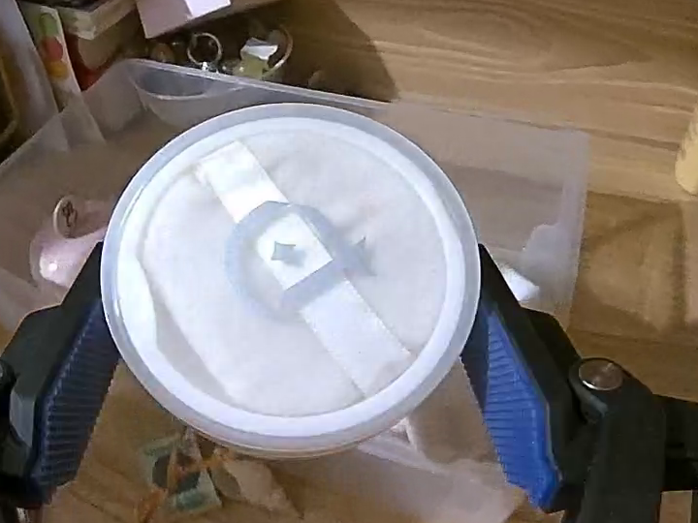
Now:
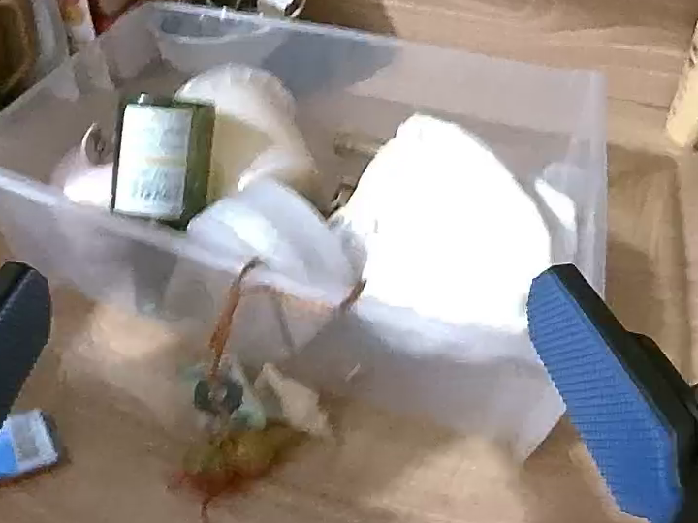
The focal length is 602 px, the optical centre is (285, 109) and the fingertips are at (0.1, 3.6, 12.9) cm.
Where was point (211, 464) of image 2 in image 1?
out of view
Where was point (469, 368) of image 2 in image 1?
[430, 452]
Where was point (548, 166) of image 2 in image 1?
[535, 228]
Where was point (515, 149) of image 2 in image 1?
[502, 207]
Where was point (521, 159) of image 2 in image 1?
[504, 222]
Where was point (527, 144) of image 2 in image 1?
[514, 203]
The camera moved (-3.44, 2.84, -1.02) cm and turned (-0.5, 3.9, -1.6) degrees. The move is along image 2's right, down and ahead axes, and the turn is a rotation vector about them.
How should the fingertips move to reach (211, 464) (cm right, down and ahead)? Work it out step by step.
Same point in image 1: out of view, so can't triangulate
Depth ≈ 19.3 cm
Right of the camera ≈ -2.8 cm
Down from the camera ≈ 13.1 cm
From the fingertips = (right, down, depth) - fingertips = (-2.8, 13.1, 19.3) - (0.1, 3.6, 12.9) = (-2.9, 9.5, 6.4) cm
Would the fingertips close on that exact spot? no
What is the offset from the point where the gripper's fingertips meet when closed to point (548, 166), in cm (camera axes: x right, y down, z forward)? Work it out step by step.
Same point in image 1: (535, 228)
Lens distortion: significant, but it mostly cancels in the depth
Without the rotation = (535, 228) rotated by (0.5, -3.9, 1.6) degrees = (485, 226)
Parallax in x = 485 - 548 = -63 px
Pixels from centre = 485 - 285 = 200 px
Depth = (focal length · move right - pixels from centre · move ahead) / parallax = (602 · (-3.44) - 200 · (-1.02)) / (-63) = (-2070.88 - (-204)) / (-63) = -1866.88 / (-63) = 29.6 cm
Right of the camera ≈ 13.9 cm
Down from the camera ≈ 3.0 cm
From the fingertips = (right, down, depth) - fingertips = (13.9, 3.0, 29.6) - (0.1, 3.6, 12.9) = (13.8, -0.6, 16.7) cm
Would the fingertips close on that exact spot? no
